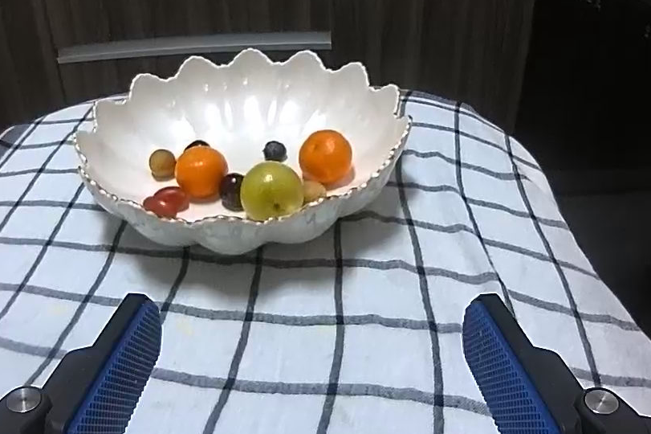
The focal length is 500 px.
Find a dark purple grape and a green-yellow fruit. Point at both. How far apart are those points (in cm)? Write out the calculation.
Dark purple grape: pixel (230, 187), depth ~ 38.9 cm
Green-yellow fruit: pixel (270, 187), depth ~ 35.7 cm
Offset across the image ~ 3.5 cm
Depth offset = 38.9 - 35.7 = 3.2 cm
Straight-line distance = sqrt(offset across the image**2 + depth offset**2) = sqrt(3.5**2 + 3.2**2) = 4.7 cm
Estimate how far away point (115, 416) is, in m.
0.09
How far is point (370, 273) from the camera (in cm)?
34.0
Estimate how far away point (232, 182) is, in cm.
39.0
